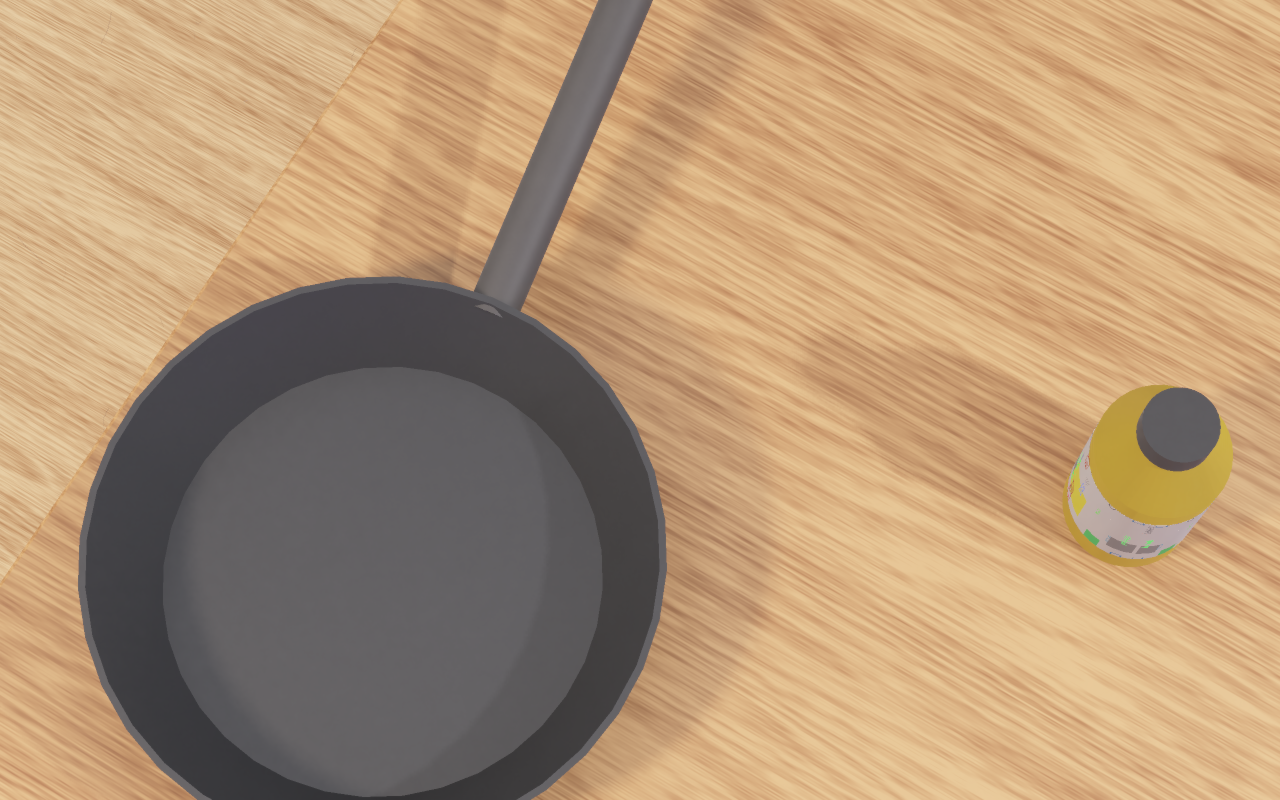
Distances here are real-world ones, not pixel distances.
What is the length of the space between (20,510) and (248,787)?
747 mm

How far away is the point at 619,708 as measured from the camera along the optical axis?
3.389 ft

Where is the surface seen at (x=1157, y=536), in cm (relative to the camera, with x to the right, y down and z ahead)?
(20.9, 5.5, 104.3)

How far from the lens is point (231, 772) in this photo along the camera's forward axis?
1.051 m

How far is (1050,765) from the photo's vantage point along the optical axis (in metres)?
1.070

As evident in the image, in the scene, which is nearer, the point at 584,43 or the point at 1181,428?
the point at 1181,428

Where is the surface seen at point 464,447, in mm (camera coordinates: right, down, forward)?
(-75, 20, 1108)

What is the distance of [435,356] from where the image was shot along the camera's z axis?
43.76 inches

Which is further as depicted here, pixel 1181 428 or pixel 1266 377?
pixel 1266 377

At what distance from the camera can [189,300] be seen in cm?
178.4

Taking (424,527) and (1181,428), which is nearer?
(1181,428)

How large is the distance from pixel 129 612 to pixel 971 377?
1.218 ft

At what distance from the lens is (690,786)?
1069 millimetres

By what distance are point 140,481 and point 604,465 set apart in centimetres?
19.4

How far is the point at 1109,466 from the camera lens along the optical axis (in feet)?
3.330

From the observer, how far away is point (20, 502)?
1.743 metres

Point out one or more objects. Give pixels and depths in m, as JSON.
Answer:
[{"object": "pan", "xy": [384, 527], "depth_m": 1.098}]

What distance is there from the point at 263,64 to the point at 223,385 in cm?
78.0
